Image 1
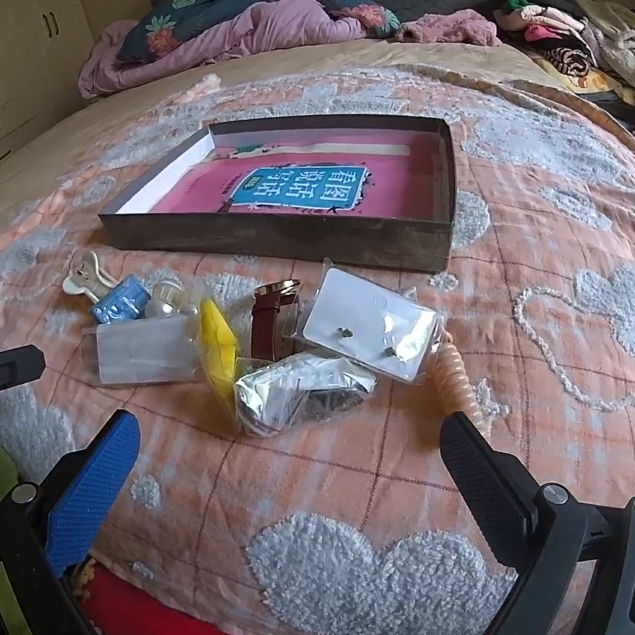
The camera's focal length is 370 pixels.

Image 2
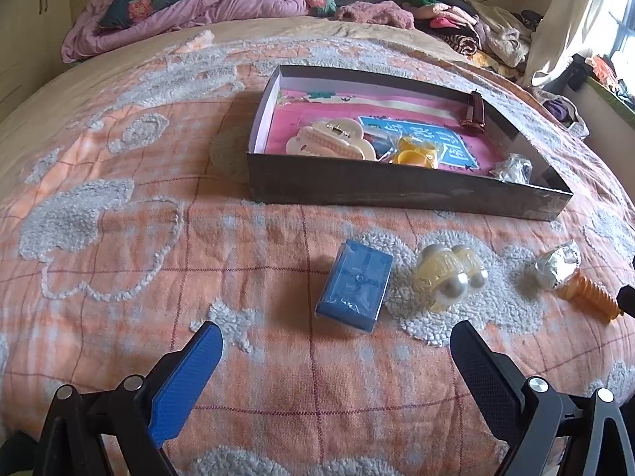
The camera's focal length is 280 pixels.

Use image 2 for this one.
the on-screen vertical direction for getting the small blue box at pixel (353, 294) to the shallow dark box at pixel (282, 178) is up
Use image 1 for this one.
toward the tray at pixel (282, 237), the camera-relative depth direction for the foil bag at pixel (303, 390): farther
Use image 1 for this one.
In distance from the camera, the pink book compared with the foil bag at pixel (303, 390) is farther.
